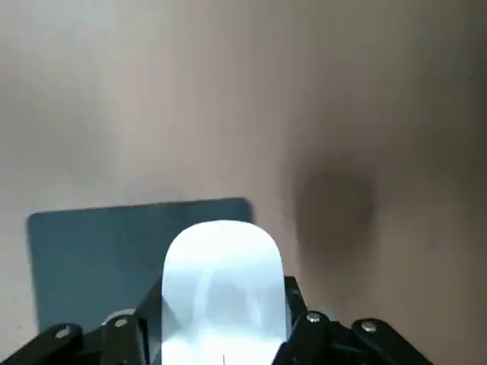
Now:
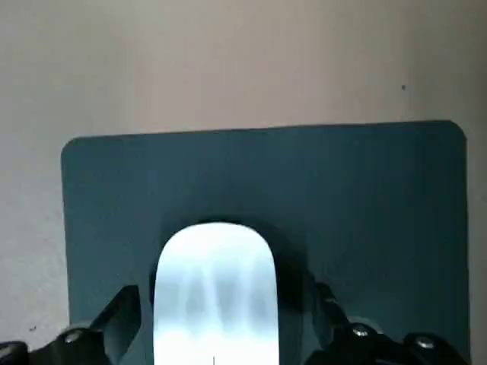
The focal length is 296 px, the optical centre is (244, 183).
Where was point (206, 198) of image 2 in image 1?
[116, 245]
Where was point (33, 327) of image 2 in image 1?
[19, 326]
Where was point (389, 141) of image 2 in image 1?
[218, 208]
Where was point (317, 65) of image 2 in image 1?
[175, 164]
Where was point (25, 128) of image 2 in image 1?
[8, 206]
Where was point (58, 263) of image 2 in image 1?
[32, 286]
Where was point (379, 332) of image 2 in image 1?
on the gripper
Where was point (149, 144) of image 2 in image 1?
[82, 213]
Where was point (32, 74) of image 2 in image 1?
[10, 173]
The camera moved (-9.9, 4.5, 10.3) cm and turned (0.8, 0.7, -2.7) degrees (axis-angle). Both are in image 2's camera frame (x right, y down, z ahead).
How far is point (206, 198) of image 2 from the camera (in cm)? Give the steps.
In image 1: (116, 245)
Lens distortion: small
Without the rotation = (116, 245) rotated by (-0.8, -0.7, 2.7) degrees = (108, 243)
Disparity in x = 108 - 206 = -98 px
Pixels from centre = 108 - 244 = -136 px
Depth = (focal length · move right - pixels from centre · move ahead) / disparity = (296 · (-9.9) - (-136) · 10.3) / (-98) = (-2930.4 - (-1400.8)) / (-98) = -1529.6 / (-98) = 15.6 cm
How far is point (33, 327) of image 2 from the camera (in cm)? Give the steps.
In image 1: (19, 326)
Lens distortion: small
Without the rotation = (19, 326) rotated by (-0.8, -0.7, 2.7) degrees = (5, 321)
Disparity in x = 5 - 33 = -28 px
Pixels from centre = 5 - 244 = -239 px
Depth = (focal length · move right - pixels from centre · move ahead) / disparity = (296 · (-9.9) - (-239) · 10.3) / (-28) = (-2930.4 - (-2461.7)) / (-28) = -468.7 / (-28) = 16.7 cm
